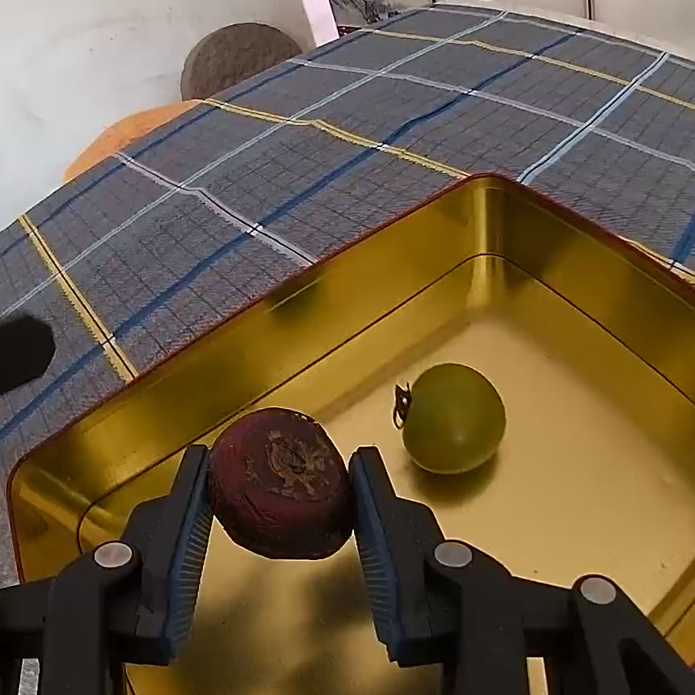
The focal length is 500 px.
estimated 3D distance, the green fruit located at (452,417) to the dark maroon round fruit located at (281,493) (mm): 72
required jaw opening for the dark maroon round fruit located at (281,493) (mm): 31
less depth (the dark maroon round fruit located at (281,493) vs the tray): dark maroon round fruit
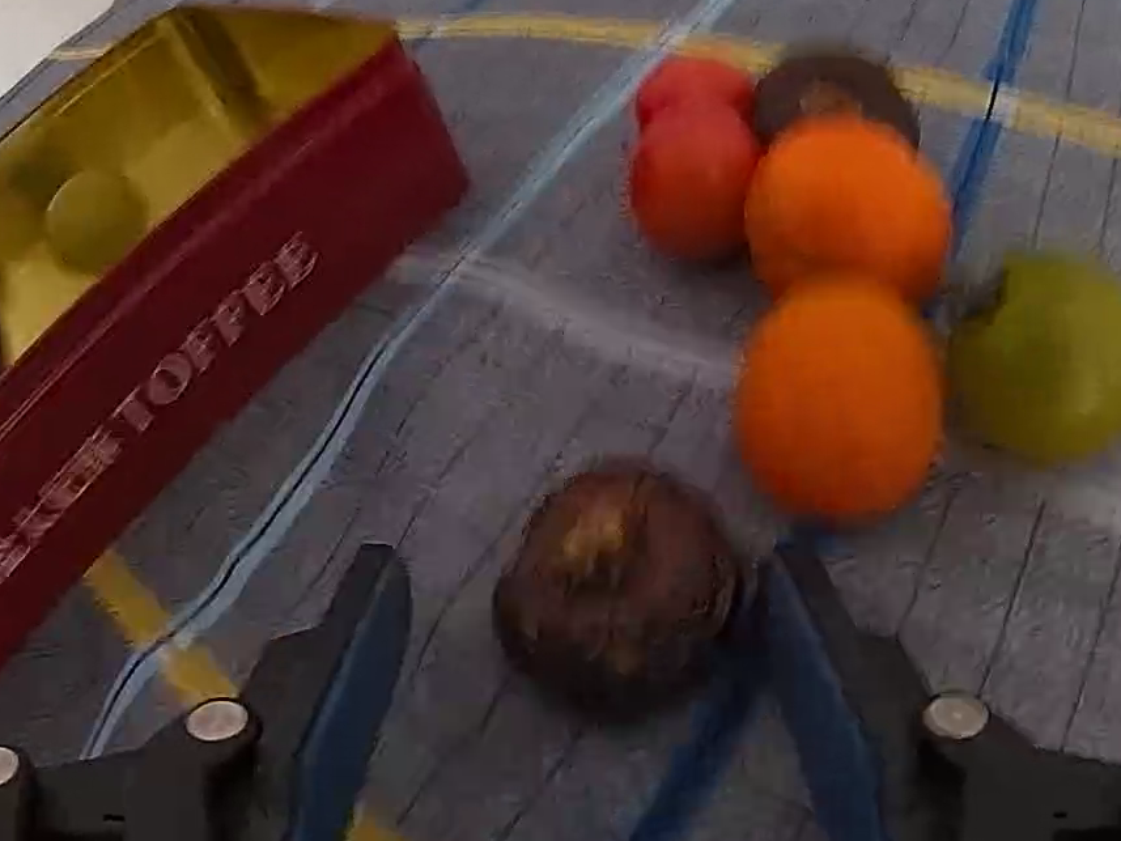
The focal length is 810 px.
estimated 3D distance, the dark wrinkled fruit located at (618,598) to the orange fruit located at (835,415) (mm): 41
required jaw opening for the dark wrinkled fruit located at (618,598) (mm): 32
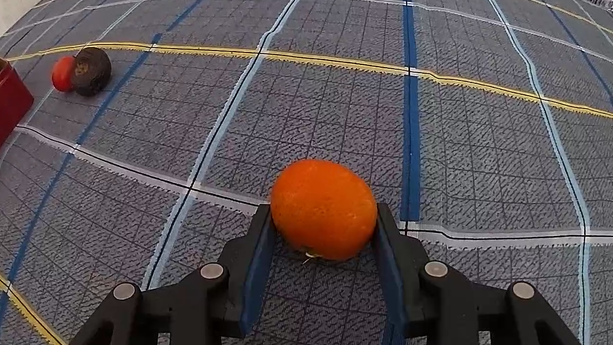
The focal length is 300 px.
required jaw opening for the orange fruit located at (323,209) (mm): 38
